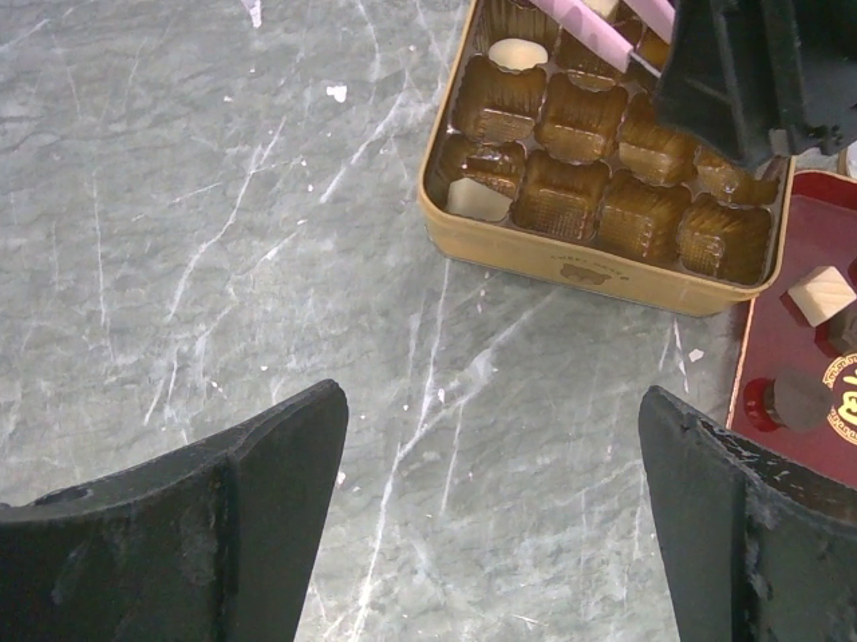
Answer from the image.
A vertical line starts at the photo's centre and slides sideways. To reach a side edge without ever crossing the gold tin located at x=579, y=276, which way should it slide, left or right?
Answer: left
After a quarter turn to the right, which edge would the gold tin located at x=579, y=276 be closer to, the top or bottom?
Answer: bottom
